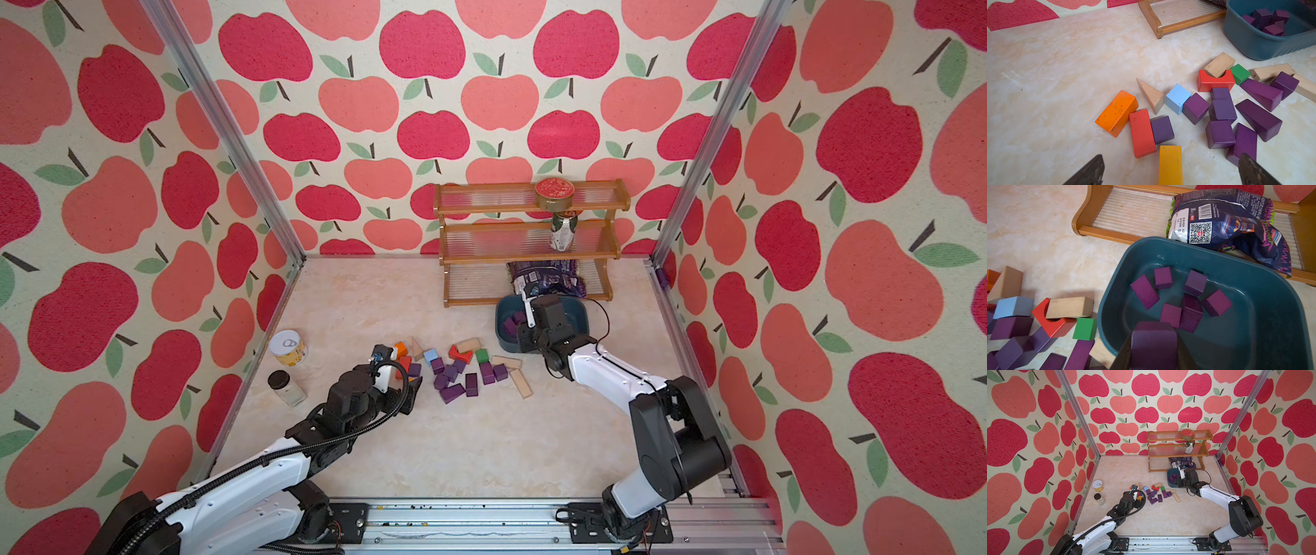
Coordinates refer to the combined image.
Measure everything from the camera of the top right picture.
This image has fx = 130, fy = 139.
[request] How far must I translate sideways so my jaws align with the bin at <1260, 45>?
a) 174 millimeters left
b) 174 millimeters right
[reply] b
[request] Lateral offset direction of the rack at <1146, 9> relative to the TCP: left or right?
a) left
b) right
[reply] a
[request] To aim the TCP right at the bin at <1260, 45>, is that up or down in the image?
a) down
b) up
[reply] b
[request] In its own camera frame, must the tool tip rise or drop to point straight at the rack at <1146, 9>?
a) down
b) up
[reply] b
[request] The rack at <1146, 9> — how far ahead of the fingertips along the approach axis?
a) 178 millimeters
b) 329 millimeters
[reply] b
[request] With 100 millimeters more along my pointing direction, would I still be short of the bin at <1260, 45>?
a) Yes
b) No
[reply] a
